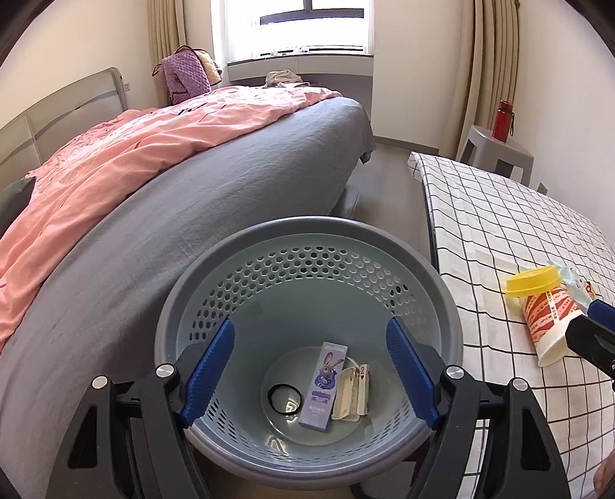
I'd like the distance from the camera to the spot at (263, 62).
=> About 180.3 cm.
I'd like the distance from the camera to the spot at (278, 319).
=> About 35.4 cm.
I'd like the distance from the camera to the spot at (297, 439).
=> About 29.9 cm.
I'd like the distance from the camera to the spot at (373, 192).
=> About 129.5 cm.
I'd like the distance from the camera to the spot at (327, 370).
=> About 36.2 cm.
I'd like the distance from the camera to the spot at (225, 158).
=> About 40.0 cm.
